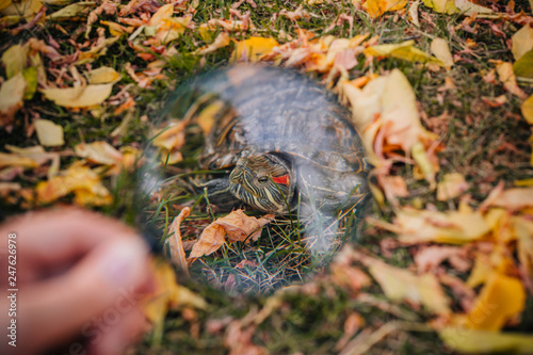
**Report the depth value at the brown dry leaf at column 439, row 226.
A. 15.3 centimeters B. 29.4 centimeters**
B. 29.4 centimeters

